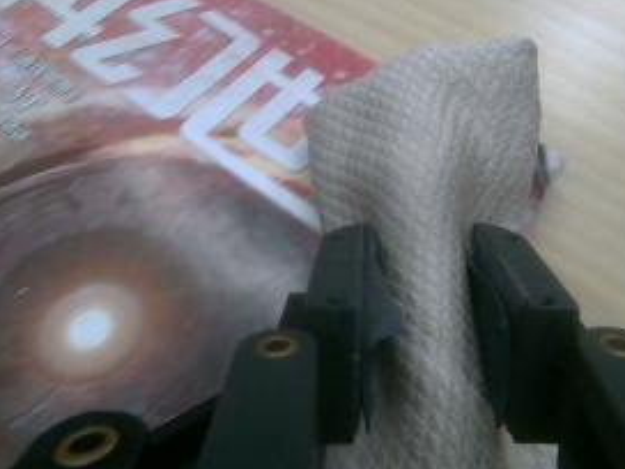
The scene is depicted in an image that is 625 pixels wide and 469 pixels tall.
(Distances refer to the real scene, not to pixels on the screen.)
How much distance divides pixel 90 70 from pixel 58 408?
0.303ft

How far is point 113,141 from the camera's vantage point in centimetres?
13.7

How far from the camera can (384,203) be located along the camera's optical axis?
0.093 metres

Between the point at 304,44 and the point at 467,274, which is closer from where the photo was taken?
the point at 467,274

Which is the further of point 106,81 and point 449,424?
point 106,81

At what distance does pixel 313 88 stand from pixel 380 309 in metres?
0.080

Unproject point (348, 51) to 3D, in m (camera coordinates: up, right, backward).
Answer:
(0.055, 0.011, -0.148)

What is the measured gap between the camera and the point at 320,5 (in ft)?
0.553

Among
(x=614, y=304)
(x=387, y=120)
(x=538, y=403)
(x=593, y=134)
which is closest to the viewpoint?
(x=538, y=403)

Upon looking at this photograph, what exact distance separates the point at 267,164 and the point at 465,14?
9.2 cm

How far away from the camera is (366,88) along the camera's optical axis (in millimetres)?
100

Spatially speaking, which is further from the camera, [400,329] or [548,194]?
[548,194]

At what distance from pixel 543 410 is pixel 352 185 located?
0.053 metres

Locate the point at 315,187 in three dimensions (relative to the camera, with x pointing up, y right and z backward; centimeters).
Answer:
(1.1, 0.1, -11.8)

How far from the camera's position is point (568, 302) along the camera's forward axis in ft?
0.222

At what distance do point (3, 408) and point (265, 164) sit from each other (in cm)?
7.7

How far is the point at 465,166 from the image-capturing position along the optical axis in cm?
9.4

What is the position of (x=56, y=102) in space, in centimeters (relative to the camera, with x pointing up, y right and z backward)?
(3.6, -6.9, -14.4)

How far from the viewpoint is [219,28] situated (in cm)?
15.5

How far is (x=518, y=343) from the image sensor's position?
6.9 centimetres

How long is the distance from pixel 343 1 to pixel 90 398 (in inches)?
5.54

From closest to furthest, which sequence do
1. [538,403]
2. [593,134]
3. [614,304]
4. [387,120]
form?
[538,403]
[387,120]
[614,304]
[593,134]

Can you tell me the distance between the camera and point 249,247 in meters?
0.121
